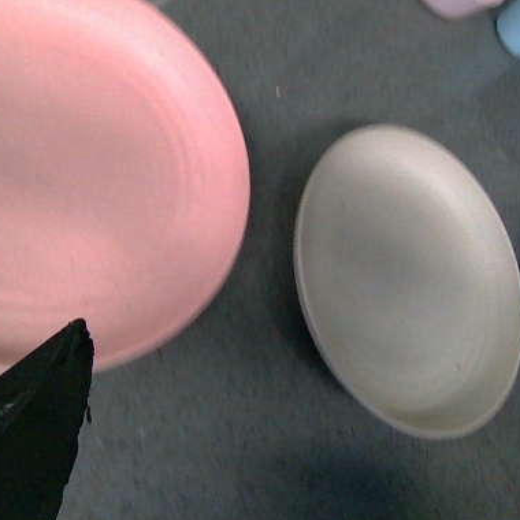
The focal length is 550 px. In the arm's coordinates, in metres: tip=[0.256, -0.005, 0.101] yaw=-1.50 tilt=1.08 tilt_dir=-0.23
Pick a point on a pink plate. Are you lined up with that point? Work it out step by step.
Pink plate: at (39, 155)
Spot straight below the gripper: (72, 439)
Gap right in the image ≈ -0.044 m
Gap up in the image ≈ 0.138 m
Image right, in the arm's axes = (cos(yaw), sin(yaw)) = (cos(-1.50), sin(-1.50)) = (0.071, -0.997)
Image up, in the arm's axes = (-sin(yaw), cos(yaw)) = (0.997, 0.071)
Move = gap right × image right + gap up × image up = -0.044 × (0.071, -0.997) + 0.138 × (0.997, 0.071) = (0.134, 0.054) m
New position = tip + move = (0.256, -0.005) + (0.134, 0.054) = (0.390, 0.049) m
Distance to move = √(0.134² + 0.054²) = 0.144 m
Lined up (within 0.02 m)? 0.144 ≥ 0.02, so no
